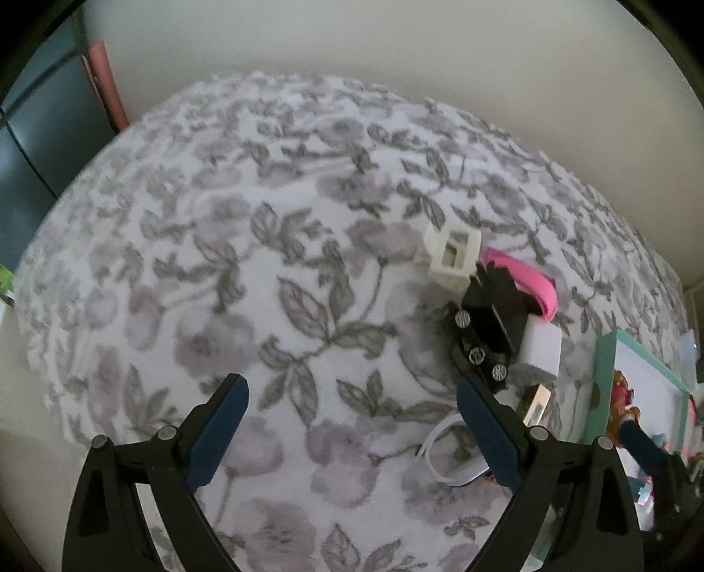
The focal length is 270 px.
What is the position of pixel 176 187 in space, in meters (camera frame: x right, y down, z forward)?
(-0.212, -0.140, 0.257)

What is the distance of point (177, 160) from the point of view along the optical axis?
281mm

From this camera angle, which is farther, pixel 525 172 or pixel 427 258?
pixel 525 172

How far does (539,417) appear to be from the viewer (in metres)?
0.15

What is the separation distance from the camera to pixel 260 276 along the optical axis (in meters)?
0.21

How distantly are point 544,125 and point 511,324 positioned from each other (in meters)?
0.42

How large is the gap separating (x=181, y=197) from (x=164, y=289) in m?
0.12

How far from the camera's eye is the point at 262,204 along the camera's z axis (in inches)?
9.53

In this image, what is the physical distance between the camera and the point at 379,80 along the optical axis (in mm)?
383

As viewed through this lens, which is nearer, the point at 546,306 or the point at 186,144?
the point at 546,306

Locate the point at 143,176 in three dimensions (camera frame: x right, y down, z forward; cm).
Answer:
(-29.9, -18.1, 27.2)

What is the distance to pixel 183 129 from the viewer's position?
0.32m

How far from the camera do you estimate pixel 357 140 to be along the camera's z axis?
0.951 ft

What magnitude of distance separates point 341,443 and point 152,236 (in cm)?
27.3

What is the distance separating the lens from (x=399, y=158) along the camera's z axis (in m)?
0.28

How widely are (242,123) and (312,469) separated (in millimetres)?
429

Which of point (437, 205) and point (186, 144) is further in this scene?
point (186, 144)
